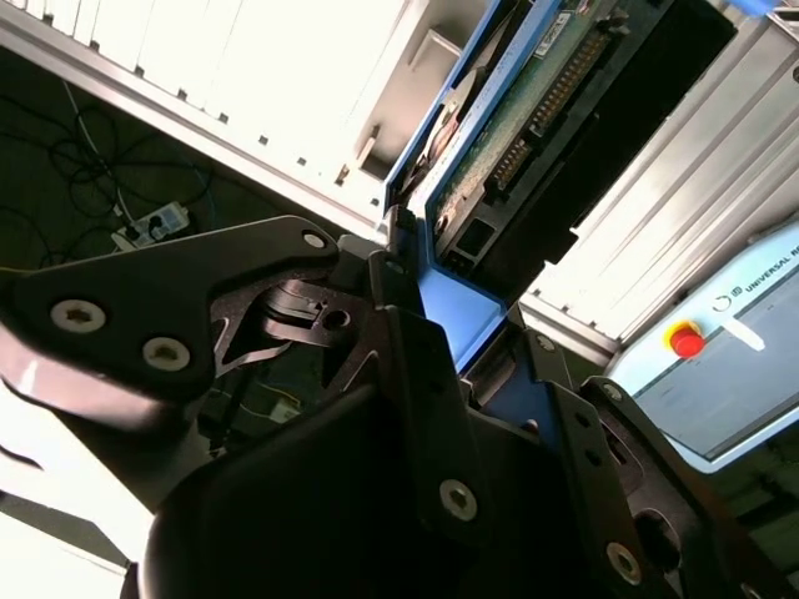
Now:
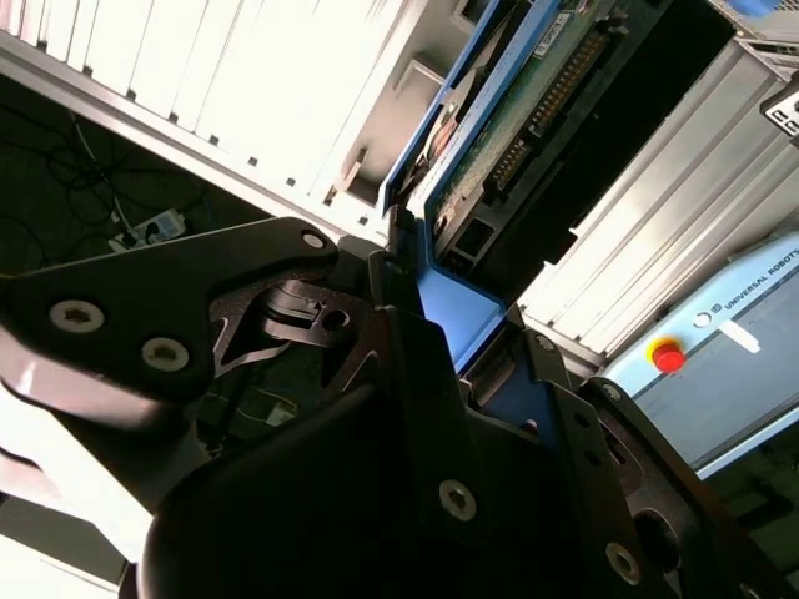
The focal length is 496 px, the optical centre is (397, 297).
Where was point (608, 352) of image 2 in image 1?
[624, 338]
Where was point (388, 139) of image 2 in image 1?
[403, 116]
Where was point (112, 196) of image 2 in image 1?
[115, 189]
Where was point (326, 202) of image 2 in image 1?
[338, 183]
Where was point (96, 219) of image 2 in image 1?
[99, 212]
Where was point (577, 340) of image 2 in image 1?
[592, 325]
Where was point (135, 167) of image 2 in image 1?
[138, 160]
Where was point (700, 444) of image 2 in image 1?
[714, 435]
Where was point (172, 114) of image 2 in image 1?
[181, 91]
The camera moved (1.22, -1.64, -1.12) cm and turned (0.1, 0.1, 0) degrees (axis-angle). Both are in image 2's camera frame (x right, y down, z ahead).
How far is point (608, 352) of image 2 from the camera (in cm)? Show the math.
Match in image 1: (624, 338)
Lens distortion: small
Corrected for the turn = (624, 338) rotated by (-0.1, -0.1, 0) degrees = (623, 339)
Disparity in x = 623 - 608 = 15 px
Pixels from centre = 623 - 397 = 226 px
Depth = (focal length * move right - pixels from centre * move ahead) / disparity = (496 * 1.22 - 226 * (-1.12)) / 15 = (605.12 - (-253.12)) / 15 = 858.24 / 15 = 57.2 cm
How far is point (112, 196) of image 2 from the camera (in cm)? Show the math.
Match in image 1: (115, 189)
Lens distortion: small
Corrected for the turn = (115, 189) rotated by (-0.1, -0.1, 0) degrees = (114, 190)
Disparity in y = 190 - 196 = -6 px, too small to triangulate
Depth: about 135.1 cm
